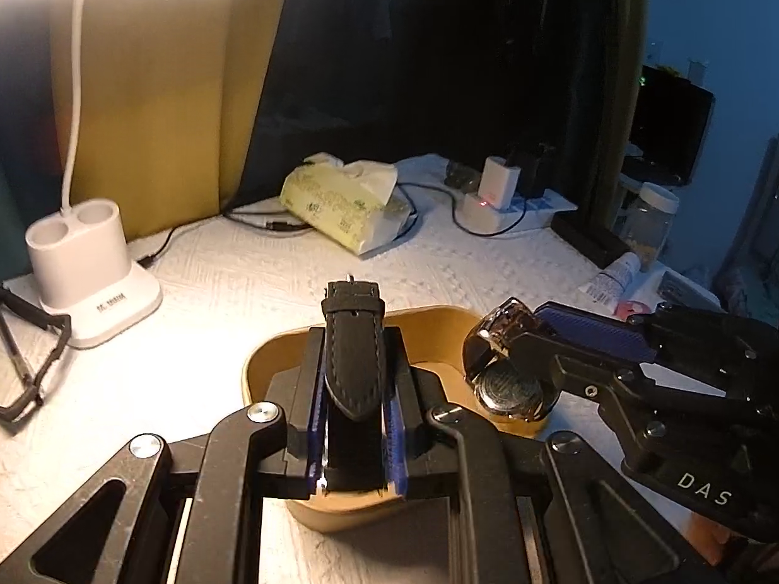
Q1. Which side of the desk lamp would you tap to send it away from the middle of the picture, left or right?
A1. right

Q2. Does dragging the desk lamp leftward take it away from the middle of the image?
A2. yes

